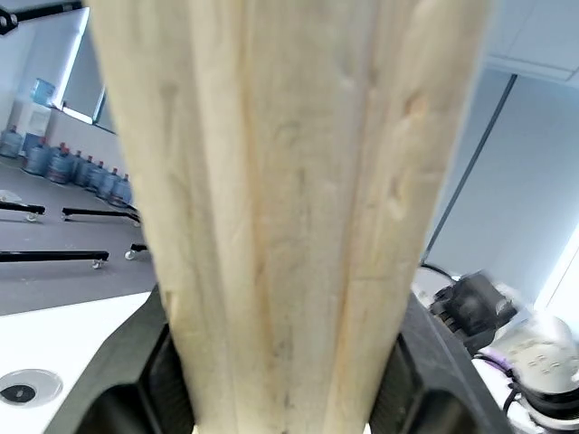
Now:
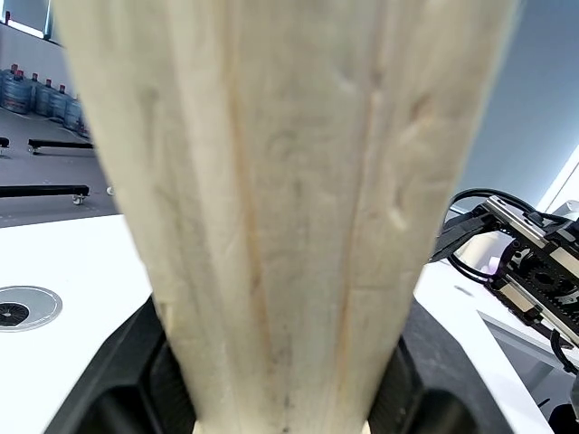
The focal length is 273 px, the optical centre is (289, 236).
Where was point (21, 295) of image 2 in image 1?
[29, 378]
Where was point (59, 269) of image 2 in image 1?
[65, 353]
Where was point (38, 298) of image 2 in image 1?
[43, 381]
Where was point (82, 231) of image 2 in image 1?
[91, 314]
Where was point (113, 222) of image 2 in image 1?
[119, 305]
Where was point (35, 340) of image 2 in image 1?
[36, 420]
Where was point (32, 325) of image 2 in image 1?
[35, 405]
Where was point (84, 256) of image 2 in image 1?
[88, 340]
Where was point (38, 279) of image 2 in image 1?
[46, 362]
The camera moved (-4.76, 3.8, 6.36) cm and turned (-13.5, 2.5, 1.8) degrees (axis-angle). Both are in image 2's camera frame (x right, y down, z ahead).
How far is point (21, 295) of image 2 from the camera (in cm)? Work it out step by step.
In image 1: (29, 378)
Lens distortion: small
With the camera's turn undone = (29, 378) rotated by (13.5, -2.5, -1.8) degrees = (34, 316)
Shift in y = 316 - 295 = 21 px
Pixels from centre = 316 - 236 = 80 px
Depth = (focal length * move down - pixels from centre * move ahead) / shift = (273 * 3.8 - 80 * 6.36) / 21 = (1037.4 - 508.8) / 21 = 528.6 / 21 = 25.2 cm
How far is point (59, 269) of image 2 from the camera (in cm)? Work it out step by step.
In image 1: (65, 353)
Lens distortion: small
With the camera's turn undone = (65, 353) rotated by (13.5, -2.5, -1.8) degrees = (64, 292)
Shift in y = 292 - 269 = 23 px
Pixels from centre = 292 - 236 = 56 px
Depth = (focal length * move down - pixels from centre * move ahead) / shift = (273 * 3.8 - 56 * 6.36) / 23 = (1037.4 - 356.16) / 23 = 681.24 / 23 = 29.6 cm
